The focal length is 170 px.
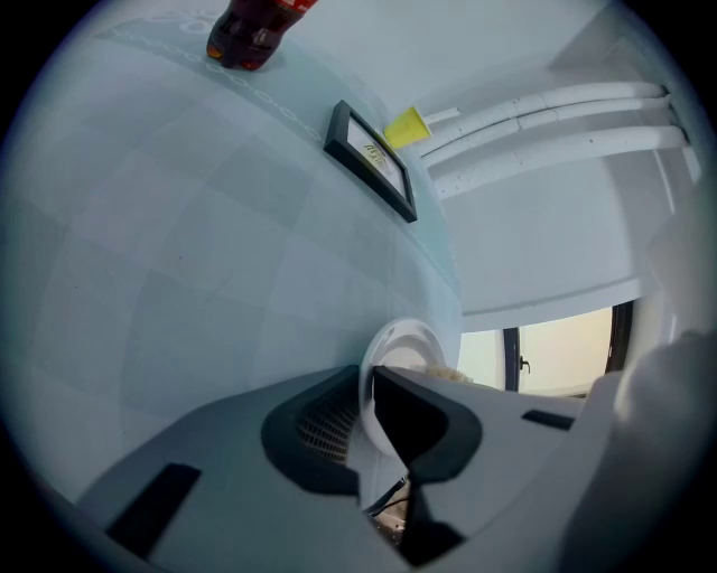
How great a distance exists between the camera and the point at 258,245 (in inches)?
2.98

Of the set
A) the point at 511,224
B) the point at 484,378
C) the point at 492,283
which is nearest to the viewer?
the point at 511,224

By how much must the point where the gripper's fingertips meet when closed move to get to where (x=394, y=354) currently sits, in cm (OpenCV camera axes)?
(2.2, 0.4, 2.9)

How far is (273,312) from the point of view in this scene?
0.077 meters

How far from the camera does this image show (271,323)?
0.075 meters

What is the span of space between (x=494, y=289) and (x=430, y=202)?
1.821 feet

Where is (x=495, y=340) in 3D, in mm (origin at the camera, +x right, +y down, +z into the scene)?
(914, 359, 931)

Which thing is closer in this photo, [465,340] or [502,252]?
[502,252]

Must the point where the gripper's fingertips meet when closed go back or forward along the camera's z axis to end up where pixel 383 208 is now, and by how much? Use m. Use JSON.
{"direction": "forward", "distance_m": 0.071}

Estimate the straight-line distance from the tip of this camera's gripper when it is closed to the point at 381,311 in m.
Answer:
0.047

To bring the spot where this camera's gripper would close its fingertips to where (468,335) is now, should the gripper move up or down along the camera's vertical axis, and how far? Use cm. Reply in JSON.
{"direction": "down", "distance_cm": 28.3}

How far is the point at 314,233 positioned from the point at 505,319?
90.4cm

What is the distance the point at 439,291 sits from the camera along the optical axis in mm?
283

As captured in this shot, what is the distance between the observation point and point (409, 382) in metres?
0.085

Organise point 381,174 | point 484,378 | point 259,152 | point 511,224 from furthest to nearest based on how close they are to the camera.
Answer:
point 484,378 → point 511,224 → point 381,174 → point 259,152

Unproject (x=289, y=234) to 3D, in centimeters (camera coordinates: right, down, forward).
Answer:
(-4.0, -3.0, 9.0)

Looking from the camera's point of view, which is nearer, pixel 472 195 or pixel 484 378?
pixel 472 195

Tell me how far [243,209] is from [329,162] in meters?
0.094

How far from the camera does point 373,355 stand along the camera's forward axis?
4.36 inches

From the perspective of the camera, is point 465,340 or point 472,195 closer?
point 472,195

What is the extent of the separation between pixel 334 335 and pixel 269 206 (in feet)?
0.277

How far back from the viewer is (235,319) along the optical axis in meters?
0.063

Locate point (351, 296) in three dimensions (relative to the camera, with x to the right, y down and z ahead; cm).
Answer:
(-0.6, 0.6, 11.8)

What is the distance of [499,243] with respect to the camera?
59.3 centimetres

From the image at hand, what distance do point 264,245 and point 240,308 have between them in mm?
33

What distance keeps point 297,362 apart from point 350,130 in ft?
0.725

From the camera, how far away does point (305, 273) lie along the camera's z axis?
0.094 meters
